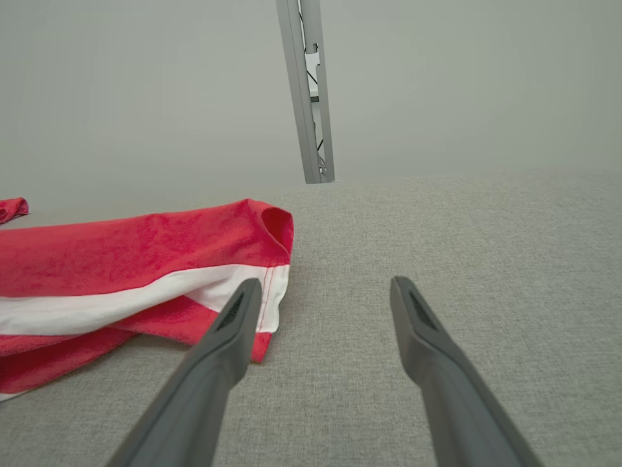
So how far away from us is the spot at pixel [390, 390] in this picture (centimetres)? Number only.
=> 15.6
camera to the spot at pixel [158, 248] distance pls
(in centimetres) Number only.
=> 20.8
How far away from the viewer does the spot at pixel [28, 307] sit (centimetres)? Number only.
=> 18.1
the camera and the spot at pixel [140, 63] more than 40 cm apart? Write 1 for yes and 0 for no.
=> 1
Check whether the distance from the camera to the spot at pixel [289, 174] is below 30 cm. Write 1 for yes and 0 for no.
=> 0
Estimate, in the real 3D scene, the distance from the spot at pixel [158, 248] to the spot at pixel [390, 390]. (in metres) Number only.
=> 0.164
